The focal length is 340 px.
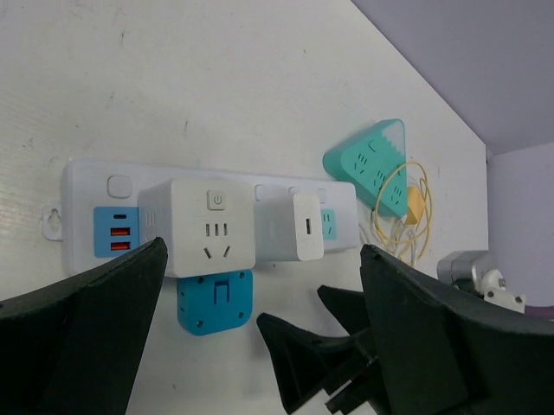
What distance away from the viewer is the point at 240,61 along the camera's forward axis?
14.02 inches

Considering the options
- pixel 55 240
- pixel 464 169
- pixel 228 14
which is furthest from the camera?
pixel 464 169

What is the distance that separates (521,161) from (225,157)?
814 mm

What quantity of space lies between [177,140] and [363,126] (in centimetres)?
29.3

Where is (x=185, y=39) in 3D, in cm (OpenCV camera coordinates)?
(-8.5, -16.1, 31.7)

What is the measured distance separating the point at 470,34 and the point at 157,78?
1.616 feet

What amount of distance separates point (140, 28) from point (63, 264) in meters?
0.21

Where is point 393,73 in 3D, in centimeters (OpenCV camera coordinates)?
(19.6, -22.6, 55.9)

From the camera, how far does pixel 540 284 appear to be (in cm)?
72.4

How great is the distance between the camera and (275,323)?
280mm

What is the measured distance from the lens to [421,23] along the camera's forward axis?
1.704 ft

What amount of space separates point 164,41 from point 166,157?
10.7cm

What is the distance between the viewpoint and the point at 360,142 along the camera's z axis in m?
0.42

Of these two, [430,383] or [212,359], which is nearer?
[430,383]

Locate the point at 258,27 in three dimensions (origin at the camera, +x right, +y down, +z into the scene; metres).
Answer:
(-0.020, -0.205, 0.378)

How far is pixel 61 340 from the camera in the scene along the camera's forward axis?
78mm

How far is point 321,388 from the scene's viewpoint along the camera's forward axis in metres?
0.23

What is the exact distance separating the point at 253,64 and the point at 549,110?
0.64 meters

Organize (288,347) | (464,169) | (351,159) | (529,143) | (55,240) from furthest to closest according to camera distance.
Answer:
(529,143) > (464,169) > (351,159) > (288,347) > (55,240)

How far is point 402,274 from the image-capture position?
105mm

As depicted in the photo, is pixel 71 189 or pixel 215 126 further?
pixel 215 126

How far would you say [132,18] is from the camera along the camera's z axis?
286 mm

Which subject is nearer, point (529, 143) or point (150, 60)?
point (150, 60)
